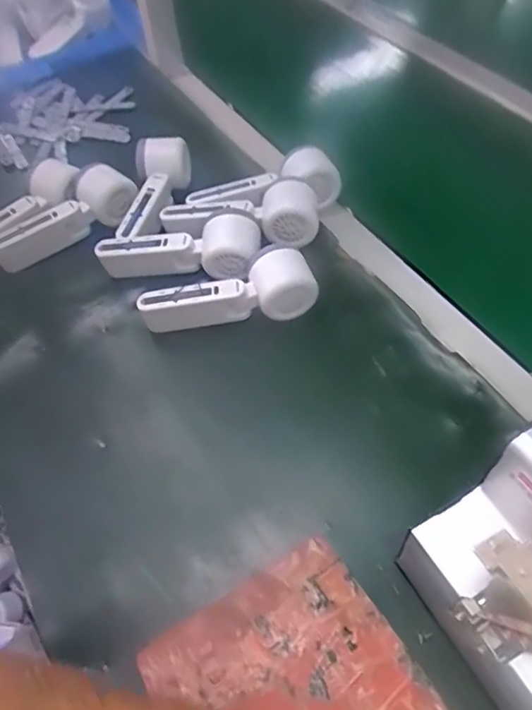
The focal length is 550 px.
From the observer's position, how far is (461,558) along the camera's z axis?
1.083ft

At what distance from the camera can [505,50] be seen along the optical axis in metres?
1.17

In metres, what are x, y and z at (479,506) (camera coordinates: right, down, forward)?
(0.133, 0.094, 0.341)

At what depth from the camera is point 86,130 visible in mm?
665

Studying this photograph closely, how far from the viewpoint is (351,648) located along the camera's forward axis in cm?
33.6

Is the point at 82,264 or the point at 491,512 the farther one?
the point at 82,264

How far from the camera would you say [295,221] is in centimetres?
54.6

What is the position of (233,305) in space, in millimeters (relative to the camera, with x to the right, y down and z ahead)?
(-30, -45, 505)

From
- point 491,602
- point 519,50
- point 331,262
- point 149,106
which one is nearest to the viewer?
point 491,602

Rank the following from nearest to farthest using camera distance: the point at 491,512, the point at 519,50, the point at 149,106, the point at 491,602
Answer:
the point at 491,602 → the point at 491,512 → the point at 149,106 → the point at 519,50

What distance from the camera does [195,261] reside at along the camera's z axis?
549 millimetres

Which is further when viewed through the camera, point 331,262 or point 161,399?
point 331,262

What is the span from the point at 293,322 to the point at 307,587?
0.25 metres

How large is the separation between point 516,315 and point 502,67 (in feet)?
2.44

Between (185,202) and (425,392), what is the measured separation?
311 mm

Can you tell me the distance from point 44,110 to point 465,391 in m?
0.59

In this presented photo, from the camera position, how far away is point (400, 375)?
49.3cm

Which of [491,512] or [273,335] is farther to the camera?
[273,335]

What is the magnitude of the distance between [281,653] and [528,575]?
0.503 ft

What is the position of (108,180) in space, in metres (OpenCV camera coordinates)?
(-0.167, -0.185, 0.580)

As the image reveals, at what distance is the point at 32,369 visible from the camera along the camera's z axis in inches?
20.00

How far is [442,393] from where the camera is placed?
47.9cm

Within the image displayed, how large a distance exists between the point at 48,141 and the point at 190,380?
38.9 cm
